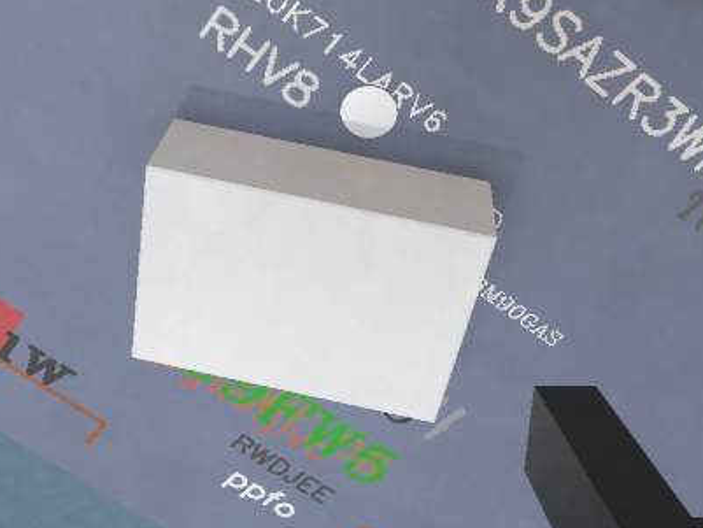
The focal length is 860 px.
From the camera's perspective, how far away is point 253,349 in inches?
11.42

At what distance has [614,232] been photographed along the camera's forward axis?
29.5cm

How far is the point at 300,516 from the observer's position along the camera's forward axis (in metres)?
0.39

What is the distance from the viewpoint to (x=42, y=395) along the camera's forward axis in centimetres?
36.1

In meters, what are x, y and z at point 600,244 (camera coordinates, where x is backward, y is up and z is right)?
(-0.298, 0.007, 0.084)

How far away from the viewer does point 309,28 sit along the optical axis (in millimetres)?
262

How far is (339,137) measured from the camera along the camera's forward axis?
0.28m

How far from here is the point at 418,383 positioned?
292 mm

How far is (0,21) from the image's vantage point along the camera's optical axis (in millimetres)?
268

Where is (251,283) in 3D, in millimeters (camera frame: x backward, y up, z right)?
(-275, -6, -32)
